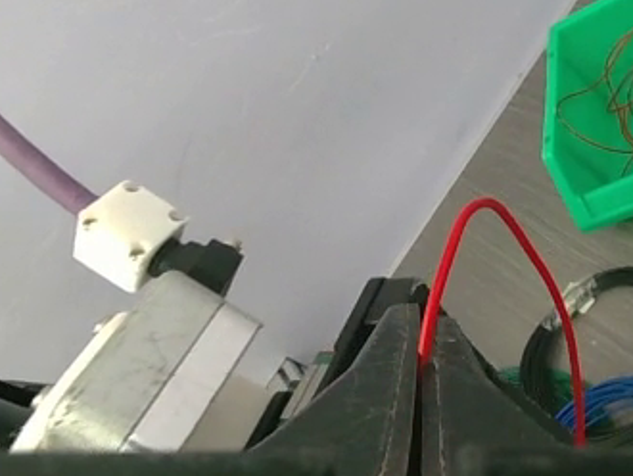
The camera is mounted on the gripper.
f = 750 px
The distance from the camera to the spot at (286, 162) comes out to 77 cm.
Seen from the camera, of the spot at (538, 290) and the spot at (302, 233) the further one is the spot at (302, 233).
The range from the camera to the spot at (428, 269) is 73 cm.
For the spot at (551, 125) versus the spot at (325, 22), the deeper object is the spot at (325, 22).
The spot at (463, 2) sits 77 cm from the camera.
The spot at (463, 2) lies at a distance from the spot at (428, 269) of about 28 cm.
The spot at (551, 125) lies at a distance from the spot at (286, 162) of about 30 cm.
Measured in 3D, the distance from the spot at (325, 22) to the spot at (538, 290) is 33 cm.
